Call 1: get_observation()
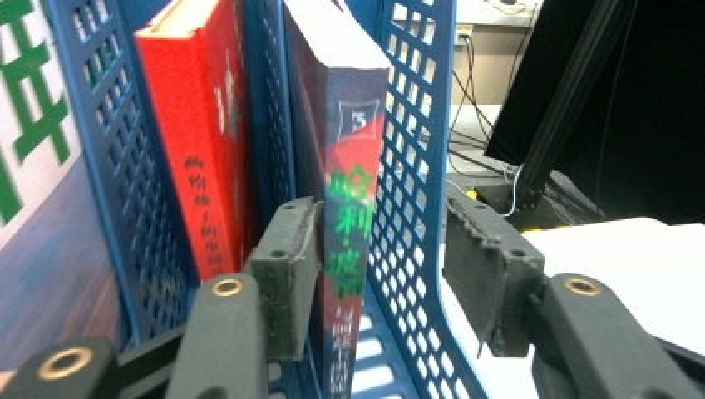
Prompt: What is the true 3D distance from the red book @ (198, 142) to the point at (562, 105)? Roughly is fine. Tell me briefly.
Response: I get 1.46 meters.

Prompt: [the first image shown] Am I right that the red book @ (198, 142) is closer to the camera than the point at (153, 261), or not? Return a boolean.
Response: true

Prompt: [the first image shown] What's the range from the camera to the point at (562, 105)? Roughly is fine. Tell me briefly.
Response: It's about 1.28 meters away.

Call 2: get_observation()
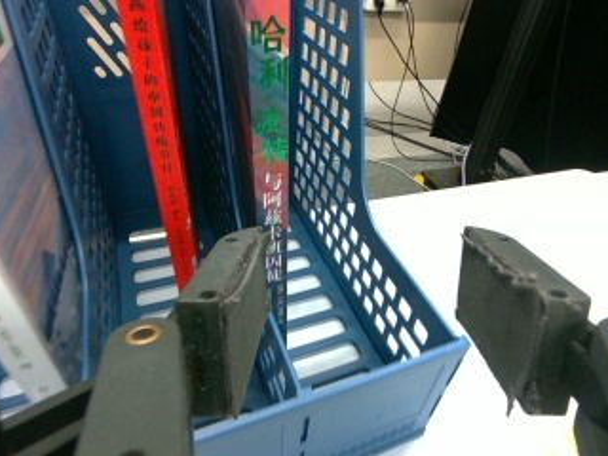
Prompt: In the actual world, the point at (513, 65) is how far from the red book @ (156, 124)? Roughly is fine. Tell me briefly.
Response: Roughly 1.44 meters in a straight line.

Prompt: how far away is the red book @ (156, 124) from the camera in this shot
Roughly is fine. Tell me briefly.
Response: Approximately 0.16 meters.

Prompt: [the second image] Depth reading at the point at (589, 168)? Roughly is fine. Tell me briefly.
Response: I'd say 1.25 meters.

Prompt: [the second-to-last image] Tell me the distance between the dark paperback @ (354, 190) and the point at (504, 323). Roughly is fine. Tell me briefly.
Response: Around 0.04 meters.

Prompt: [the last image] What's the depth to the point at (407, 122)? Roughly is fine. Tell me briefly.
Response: Approximately 1.99 meters.

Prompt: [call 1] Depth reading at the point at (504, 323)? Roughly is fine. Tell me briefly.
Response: Maybe 0.07 meters.

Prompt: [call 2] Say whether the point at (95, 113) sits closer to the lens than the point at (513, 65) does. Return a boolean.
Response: true

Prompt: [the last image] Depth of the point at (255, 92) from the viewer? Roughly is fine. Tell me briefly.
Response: Its depth is about 0.16 meters.

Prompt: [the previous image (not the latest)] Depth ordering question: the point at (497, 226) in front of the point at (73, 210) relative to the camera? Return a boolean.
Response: true

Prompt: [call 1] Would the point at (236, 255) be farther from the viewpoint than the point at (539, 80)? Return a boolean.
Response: false

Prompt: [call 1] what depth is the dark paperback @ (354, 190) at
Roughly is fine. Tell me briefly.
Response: The depth is 0.09 meters.

